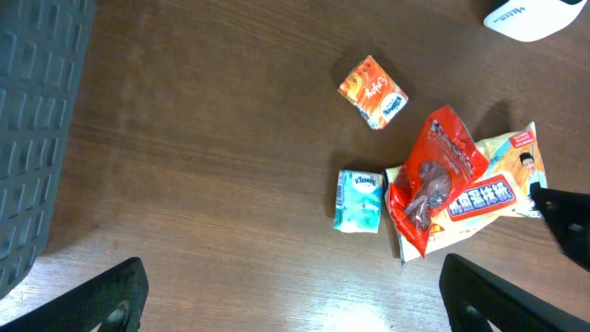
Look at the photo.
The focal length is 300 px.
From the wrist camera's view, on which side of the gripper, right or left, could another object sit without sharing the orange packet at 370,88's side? left
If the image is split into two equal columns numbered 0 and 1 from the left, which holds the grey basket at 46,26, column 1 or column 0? column 0
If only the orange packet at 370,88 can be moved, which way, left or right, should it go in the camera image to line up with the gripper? left
